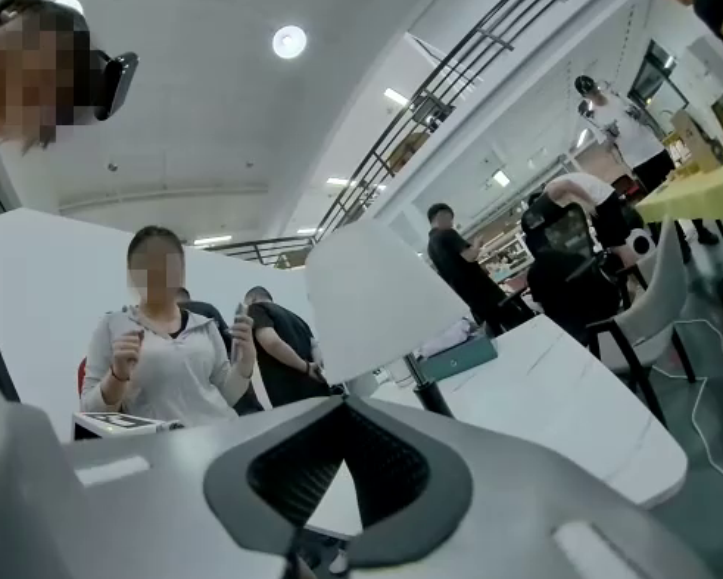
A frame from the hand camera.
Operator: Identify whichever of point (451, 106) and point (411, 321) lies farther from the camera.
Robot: Point (451, 106).
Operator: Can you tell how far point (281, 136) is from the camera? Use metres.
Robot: 4.01 m.
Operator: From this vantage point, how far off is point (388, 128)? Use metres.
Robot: 3.33 m.
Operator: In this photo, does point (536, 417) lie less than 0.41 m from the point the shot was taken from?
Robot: Yes.
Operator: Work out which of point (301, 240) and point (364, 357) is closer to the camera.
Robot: Point (364, 357).
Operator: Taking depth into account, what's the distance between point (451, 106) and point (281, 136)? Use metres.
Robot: 3.36 m.
